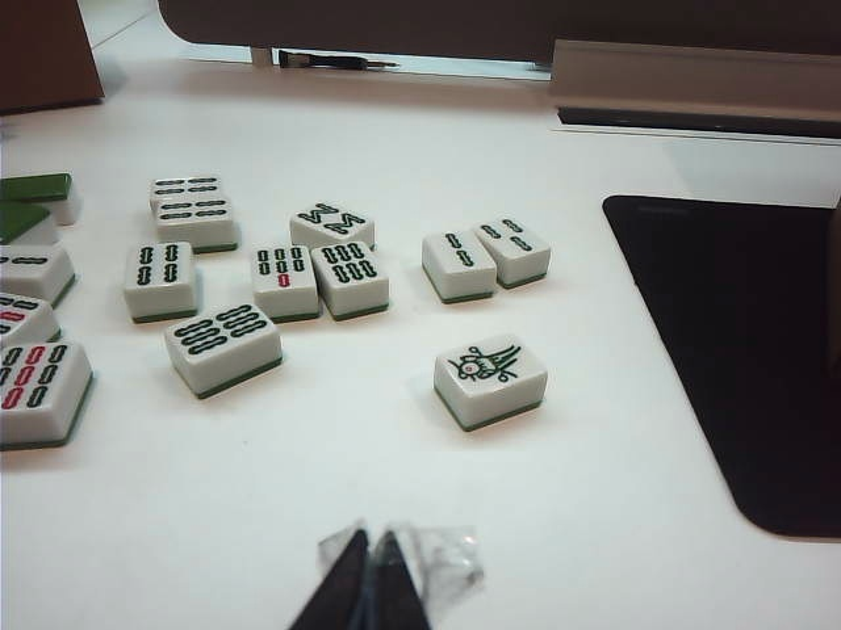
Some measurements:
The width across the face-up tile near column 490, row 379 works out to 1.9 inches.
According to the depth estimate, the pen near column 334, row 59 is 27.1 inches from the camera.
